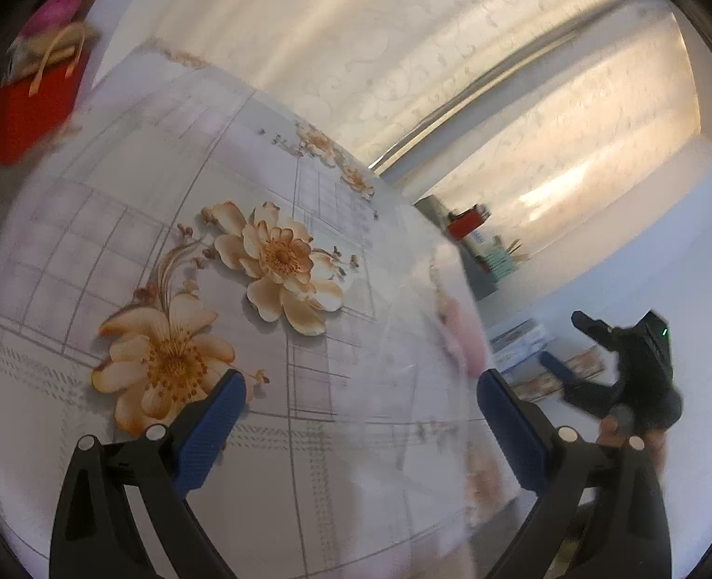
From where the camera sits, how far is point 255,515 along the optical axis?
0.325 feet

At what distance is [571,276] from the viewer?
111.3 centimetres

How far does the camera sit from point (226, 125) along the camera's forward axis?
245 mm

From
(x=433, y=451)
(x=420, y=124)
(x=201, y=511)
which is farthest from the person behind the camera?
(x=420, y=124)

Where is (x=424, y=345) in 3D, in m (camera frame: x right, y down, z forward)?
(0.075, 0.061, 0.303)

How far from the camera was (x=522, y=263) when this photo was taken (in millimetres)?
1221

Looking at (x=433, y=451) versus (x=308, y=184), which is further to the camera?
(x=308, y=184)

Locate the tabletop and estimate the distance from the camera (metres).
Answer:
(125,271), 0.113 metres

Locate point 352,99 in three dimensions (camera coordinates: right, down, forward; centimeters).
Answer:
(-1.1, -61.9, 78.8)

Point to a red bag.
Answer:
(32, 107)

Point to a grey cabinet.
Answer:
[479,275]

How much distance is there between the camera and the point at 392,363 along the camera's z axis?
0.244 meters

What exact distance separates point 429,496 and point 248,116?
44.0 centimetres

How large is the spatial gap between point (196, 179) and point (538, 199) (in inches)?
58.86

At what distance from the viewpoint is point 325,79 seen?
28.18 inches

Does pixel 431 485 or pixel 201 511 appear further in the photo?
pixel 431 485

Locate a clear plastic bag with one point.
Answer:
(419, 401)

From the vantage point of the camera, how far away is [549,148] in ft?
3.049

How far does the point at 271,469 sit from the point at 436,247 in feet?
1.540

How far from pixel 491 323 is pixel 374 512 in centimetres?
140.4

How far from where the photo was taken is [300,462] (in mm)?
135

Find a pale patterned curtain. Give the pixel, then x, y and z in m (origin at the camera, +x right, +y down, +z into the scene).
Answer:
(358, 51), at (0.006, -0.725, 0.653)
